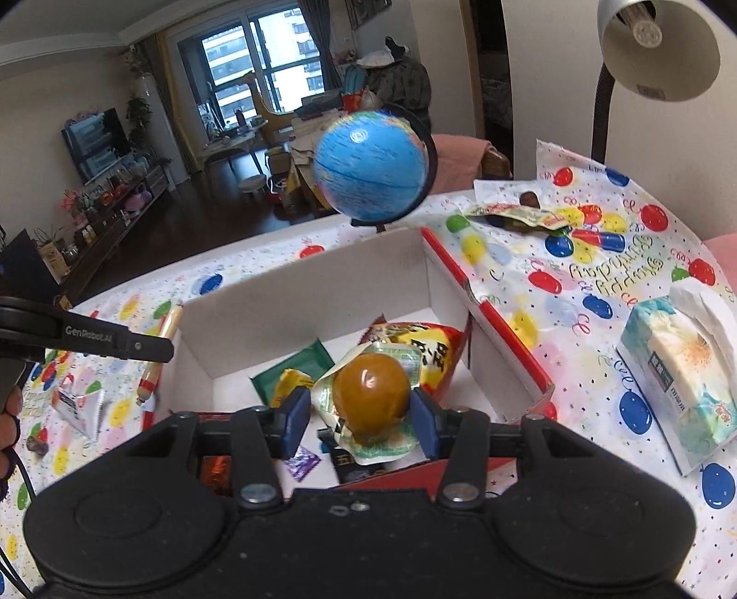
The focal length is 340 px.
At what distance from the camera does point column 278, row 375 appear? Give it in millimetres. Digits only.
347
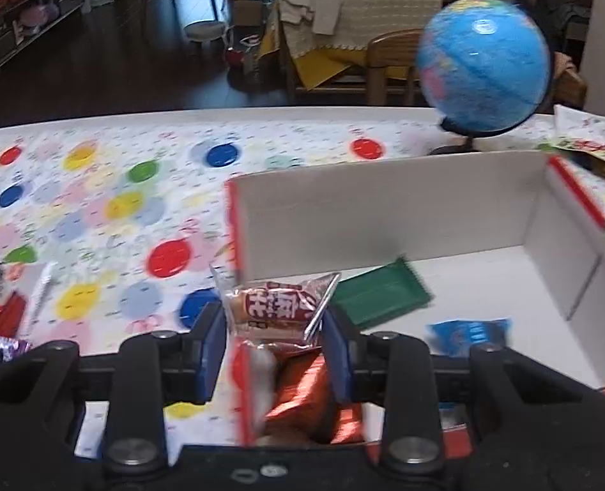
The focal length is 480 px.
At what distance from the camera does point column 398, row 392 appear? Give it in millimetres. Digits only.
78
